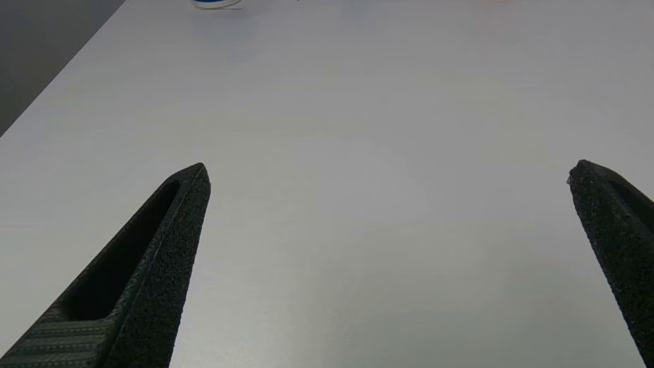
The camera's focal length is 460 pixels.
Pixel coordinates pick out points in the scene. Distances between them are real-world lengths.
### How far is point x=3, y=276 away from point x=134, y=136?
Roughly 13.3cm in a straight line.

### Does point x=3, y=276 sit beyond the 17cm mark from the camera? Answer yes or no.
yes

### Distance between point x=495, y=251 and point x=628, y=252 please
Around 17.4cm, point to point.

